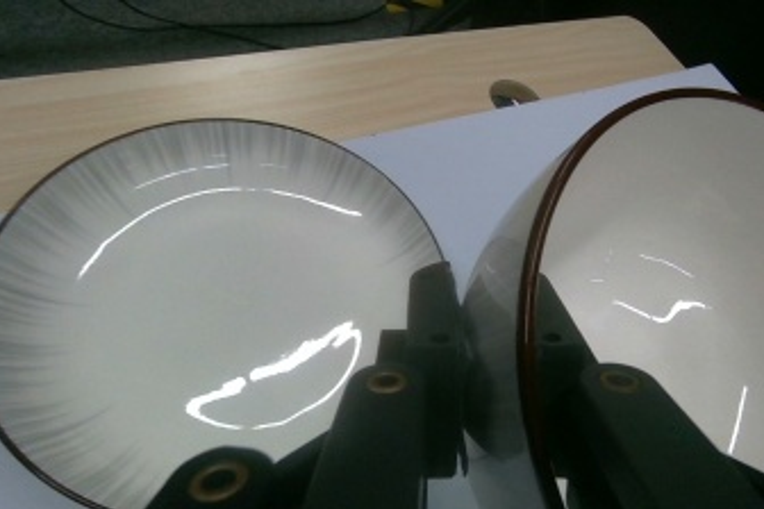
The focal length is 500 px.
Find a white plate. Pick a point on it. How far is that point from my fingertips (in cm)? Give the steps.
Where the fingertips would meet: pixel (469, 305), depth: about 11.4 cm
White plate: pixel (187, 294), depth: about 21.8 cm
Ahead = object depth - fingertip depth = 21.8 - 11.4 = 10.4 cm
Right of the fingertips: about -11.6 cm
Down from the fingertips: about 0.2 cm
Straight-line distance = sqrt(ahead^2 + right^2 + down^2) = sqrt(10.4^2 + (-11.6)^2 + 0.2^2) = 15.6 cm
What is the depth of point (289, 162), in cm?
24.8
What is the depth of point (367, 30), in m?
1.431
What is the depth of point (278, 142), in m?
0.246
